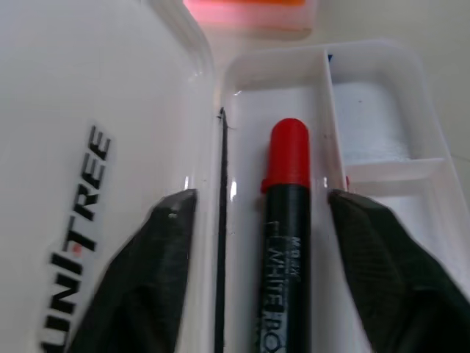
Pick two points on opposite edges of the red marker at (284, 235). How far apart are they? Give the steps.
Physical size: about 1.5 cm
Endpoints: (263, 235), (308, 236)
Apparent size = sqrt((308 - 263)^2 + (236 - 235)^2) = 45 px
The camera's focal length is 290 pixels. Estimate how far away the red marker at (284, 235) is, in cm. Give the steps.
Depth = focal length * physical size / apparent size = 290 * 1.5 / 45 = 9.7 cm
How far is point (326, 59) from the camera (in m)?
0.13
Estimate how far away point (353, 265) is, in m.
0.09
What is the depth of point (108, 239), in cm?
7.6
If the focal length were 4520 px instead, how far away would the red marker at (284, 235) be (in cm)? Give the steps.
Depth = focal length * physical size / apparent size = 4520 * 1.5 / 45 = 150.7 cm
